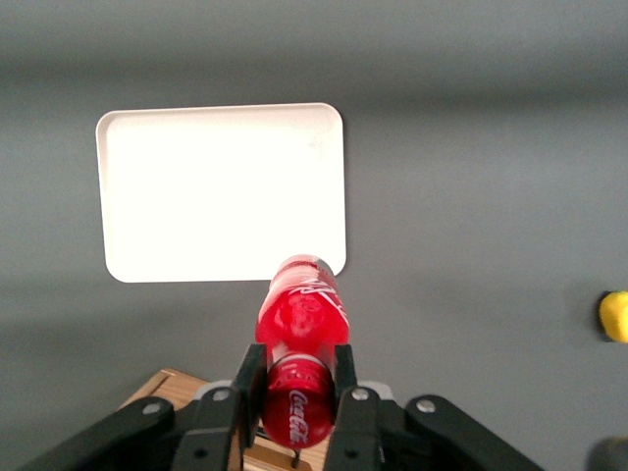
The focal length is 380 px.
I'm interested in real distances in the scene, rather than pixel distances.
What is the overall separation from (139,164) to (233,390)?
55.0 cm

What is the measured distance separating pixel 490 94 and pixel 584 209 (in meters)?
0.229

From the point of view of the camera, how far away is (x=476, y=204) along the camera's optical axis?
578 mm

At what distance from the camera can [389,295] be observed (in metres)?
0.593

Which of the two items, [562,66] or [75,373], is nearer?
[562,66]

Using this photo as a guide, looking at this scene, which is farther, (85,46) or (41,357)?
(41,357)

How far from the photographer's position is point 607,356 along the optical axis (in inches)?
23.49

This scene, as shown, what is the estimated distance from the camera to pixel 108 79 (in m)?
0.568

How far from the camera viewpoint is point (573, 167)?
57.0 centimetres

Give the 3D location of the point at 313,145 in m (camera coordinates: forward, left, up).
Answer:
(0.571, 0.008, 0.136)

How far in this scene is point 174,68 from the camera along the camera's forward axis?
1.854ft

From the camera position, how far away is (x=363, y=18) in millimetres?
555

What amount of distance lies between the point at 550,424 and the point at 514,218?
1.128ft

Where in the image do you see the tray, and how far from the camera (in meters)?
(222, 190), 0.580 meters

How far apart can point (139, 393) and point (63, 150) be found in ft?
1.271

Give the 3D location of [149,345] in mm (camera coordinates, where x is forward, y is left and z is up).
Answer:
(606, 272, -178)

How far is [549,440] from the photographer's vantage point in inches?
24.06

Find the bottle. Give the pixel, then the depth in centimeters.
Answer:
(300, 333), 16.7 centimeters
